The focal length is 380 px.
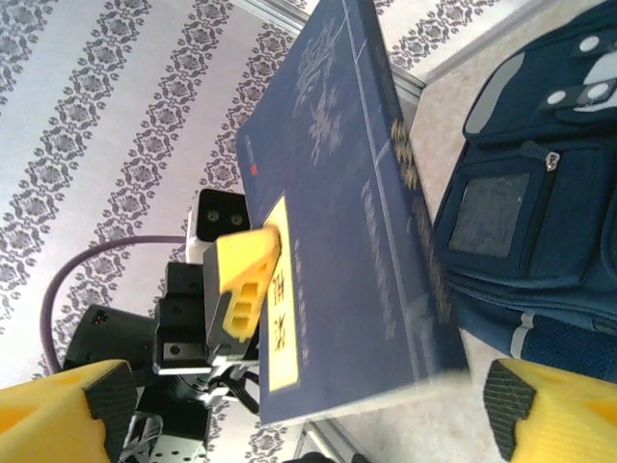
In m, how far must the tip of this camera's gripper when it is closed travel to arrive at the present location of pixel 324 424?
0.701

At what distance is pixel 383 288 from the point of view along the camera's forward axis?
0.115 meters

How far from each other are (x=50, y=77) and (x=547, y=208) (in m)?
0.779

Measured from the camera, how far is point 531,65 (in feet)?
1.256

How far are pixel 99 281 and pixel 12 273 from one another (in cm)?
13.4

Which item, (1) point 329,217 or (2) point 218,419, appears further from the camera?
(2) point 218,419

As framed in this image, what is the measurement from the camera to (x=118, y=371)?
88 millimetres

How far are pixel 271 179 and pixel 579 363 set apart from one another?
266 millimetres

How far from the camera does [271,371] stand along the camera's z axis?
18.4 cm

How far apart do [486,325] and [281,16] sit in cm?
72.3

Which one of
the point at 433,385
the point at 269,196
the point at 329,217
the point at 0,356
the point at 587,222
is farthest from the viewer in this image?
the point at 0,356

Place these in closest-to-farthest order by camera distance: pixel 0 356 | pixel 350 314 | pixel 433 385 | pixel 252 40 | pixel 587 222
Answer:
pixel 433 385, pixel 350 314, pixel 587 222, pixel 0 356, pixel 252 40

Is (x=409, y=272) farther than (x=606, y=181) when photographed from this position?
No

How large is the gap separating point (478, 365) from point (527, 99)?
0.961 ft

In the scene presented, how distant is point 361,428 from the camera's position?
1.985ft

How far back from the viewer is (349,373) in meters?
0.126

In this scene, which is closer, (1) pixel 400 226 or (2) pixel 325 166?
(1) pixel 400 226

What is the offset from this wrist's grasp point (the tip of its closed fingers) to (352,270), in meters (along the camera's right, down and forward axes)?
(0.014, -0.023, 0.038)

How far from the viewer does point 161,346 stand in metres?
0.221

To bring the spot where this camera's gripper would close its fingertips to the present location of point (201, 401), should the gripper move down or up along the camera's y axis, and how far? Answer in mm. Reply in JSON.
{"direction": "down", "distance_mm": 93}

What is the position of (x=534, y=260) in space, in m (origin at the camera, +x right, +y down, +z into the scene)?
(0.179, 0.020, 0.298)

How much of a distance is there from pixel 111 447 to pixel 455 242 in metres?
0.368

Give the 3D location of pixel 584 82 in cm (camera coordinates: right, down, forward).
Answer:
(23.3, -12.9, 31.6)

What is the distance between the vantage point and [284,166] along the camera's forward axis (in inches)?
7.69

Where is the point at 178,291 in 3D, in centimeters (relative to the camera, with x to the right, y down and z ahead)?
(-8.1, 3.5, 23.7)

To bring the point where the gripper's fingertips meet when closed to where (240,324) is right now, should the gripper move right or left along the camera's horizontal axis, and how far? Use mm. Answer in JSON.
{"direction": "left", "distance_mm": 38}

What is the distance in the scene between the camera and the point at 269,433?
762mm
